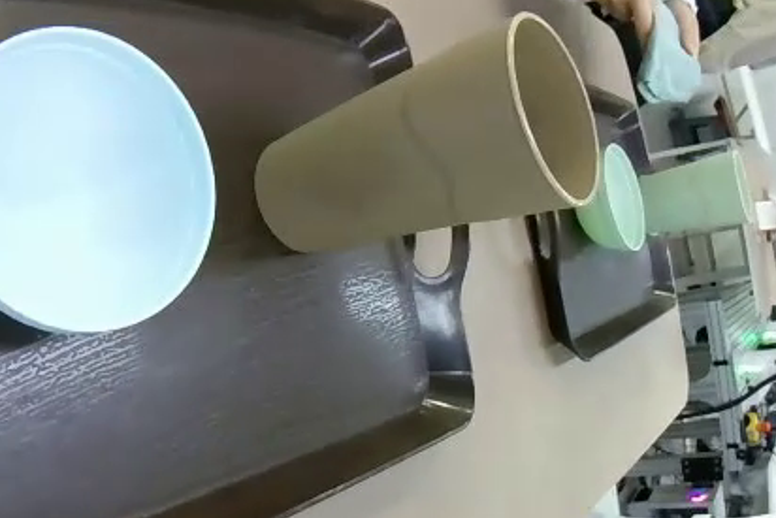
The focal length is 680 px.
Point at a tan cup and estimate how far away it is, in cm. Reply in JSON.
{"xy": [479, 134], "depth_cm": 27.6}
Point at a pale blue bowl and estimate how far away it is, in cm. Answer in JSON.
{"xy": [68, 162], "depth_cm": 23.9}
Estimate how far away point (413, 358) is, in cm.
51.1
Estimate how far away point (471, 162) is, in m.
0.286
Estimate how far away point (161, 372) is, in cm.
31.7
